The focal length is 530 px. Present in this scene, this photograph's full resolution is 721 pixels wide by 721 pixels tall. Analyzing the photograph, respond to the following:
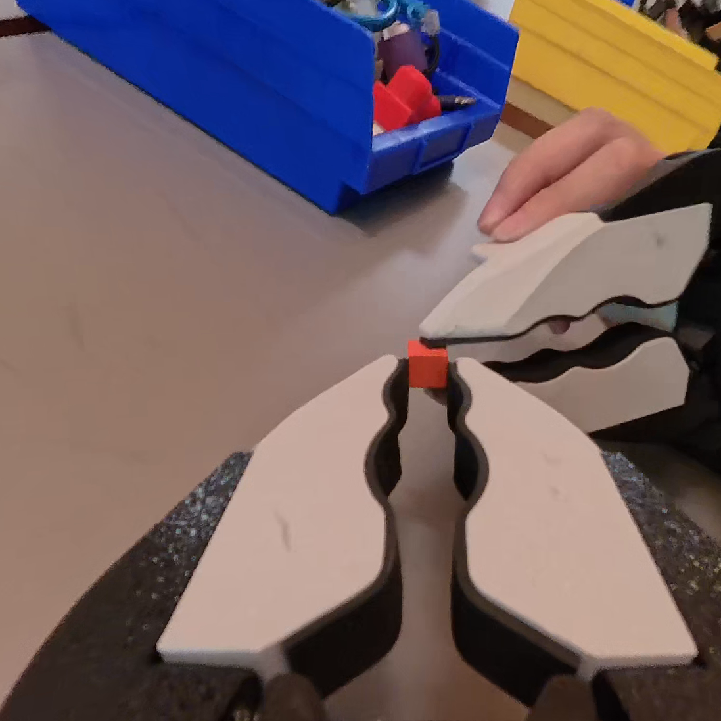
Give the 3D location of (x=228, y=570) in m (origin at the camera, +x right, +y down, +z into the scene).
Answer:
(-0.017, 0.029, 0.073)

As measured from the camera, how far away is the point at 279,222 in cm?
32.4

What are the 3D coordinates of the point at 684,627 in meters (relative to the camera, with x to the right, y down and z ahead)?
(0.040, 0.033, 0.058)

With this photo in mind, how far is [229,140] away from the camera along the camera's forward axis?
14.29 inches

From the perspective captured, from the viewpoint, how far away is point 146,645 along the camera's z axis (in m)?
0.065

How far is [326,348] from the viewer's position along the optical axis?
0.259 metres

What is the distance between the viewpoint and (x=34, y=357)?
21.3 centimetres

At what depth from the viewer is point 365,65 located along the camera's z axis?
27.5 cm

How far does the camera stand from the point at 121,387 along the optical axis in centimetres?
21.3

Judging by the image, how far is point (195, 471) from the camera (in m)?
0.194

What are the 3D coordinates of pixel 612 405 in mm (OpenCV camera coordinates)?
(81, 15, 157)

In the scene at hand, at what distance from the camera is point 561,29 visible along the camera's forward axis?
2.085ft

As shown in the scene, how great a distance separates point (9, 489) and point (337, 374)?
0.126 meters
